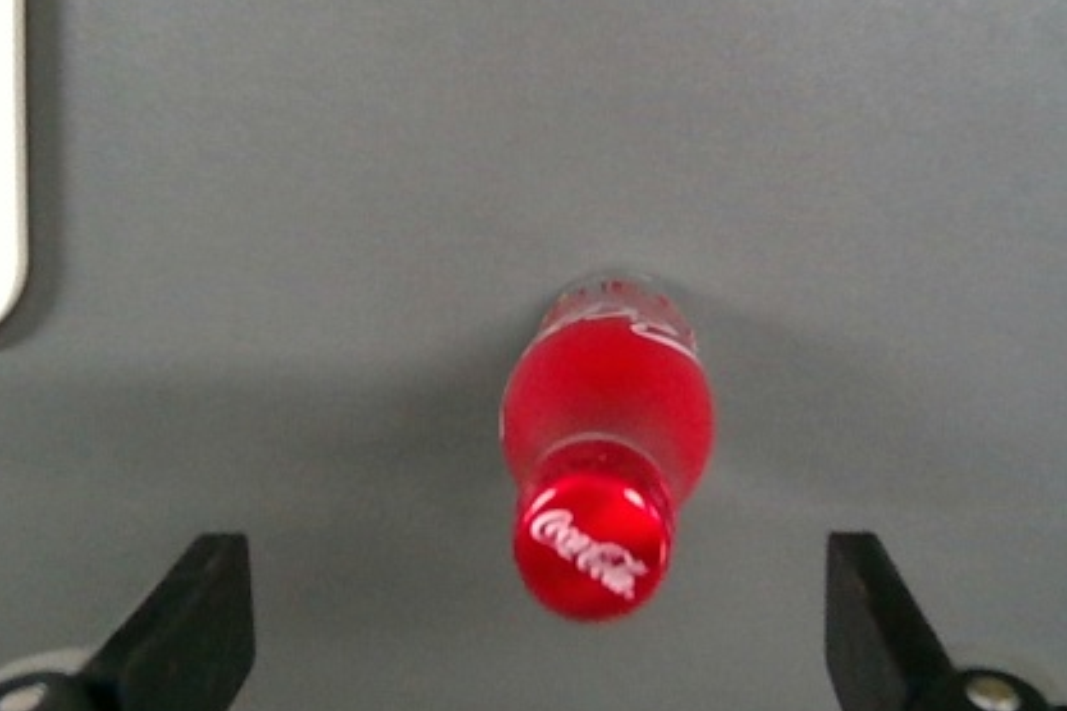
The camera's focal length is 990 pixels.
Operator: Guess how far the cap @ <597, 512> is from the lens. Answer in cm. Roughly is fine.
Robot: about 17 cm
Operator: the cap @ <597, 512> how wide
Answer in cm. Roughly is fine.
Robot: about 3 cm
